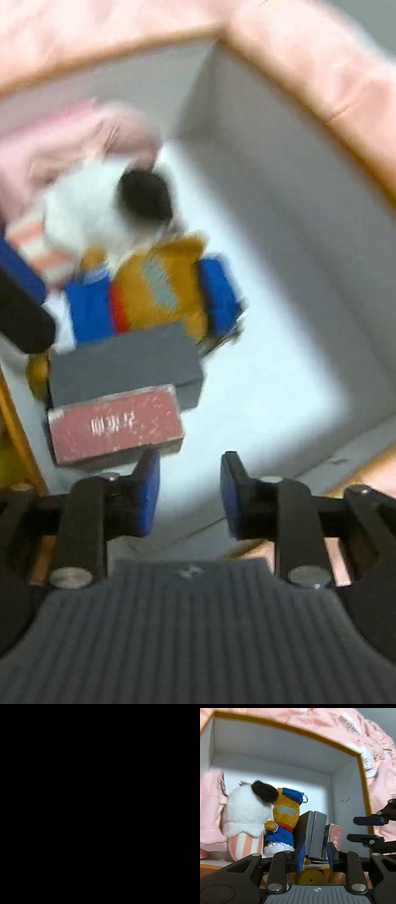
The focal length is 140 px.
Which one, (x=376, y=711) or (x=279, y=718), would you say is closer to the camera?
(x=279, y=718)

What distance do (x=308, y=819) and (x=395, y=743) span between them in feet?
7.082

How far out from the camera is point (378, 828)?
30.1 centimetres

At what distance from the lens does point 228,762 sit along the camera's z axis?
0.264m

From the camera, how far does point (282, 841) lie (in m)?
0.209

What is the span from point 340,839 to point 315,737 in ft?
0.614

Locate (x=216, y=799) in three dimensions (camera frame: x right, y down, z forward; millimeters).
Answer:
(-103, -9, 160)

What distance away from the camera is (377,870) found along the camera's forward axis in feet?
0.228

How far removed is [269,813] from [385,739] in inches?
45.27

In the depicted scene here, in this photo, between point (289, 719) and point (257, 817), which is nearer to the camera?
point (257, 817)

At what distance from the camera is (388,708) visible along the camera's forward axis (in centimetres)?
128.8

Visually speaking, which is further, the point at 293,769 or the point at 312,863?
the point at 293,769

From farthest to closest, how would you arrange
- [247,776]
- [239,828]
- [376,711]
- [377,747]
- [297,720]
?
[376,711] > [377,747] > [297,720] > [247,776] > [239,828]

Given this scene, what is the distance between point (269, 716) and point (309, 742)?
184 mm

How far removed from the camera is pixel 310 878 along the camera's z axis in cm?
24.9

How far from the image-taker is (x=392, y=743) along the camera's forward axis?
92.9 centimetres

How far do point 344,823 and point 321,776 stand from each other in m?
0.133

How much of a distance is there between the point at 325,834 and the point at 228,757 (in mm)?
249

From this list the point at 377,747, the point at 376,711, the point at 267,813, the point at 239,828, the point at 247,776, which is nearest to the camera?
the point at 239,828

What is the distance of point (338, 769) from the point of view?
0.330m

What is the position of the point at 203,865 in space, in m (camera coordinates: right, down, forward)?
(-0.097, 0.057, 0.110)

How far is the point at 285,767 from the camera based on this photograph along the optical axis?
0.320 m

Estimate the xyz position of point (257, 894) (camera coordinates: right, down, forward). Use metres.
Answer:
(-0.020, 0.039, 0.054)
